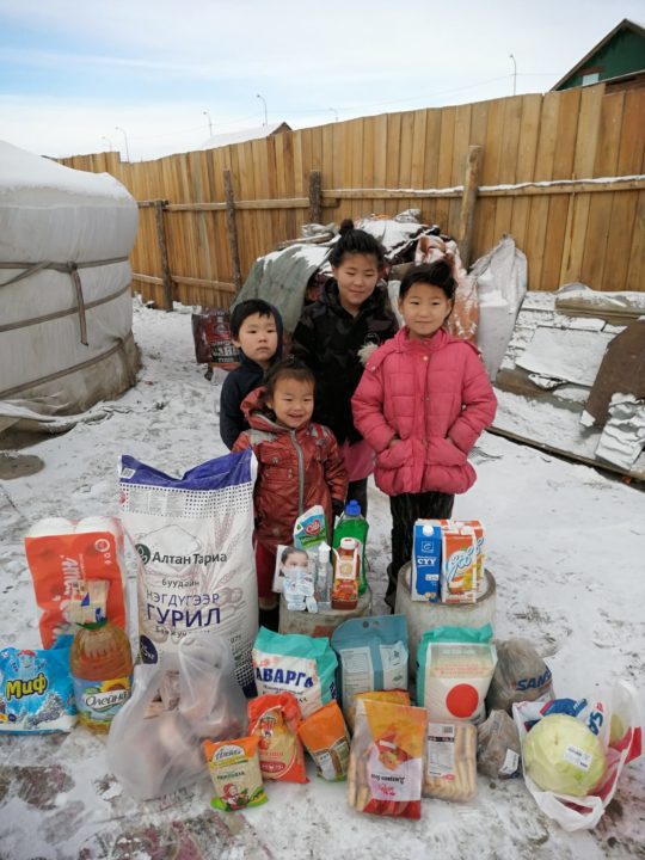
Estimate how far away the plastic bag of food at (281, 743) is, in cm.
158.5
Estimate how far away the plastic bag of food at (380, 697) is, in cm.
165.5
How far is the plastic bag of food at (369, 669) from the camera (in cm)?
172.8
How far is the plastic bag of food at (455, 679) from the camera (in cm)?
169.2
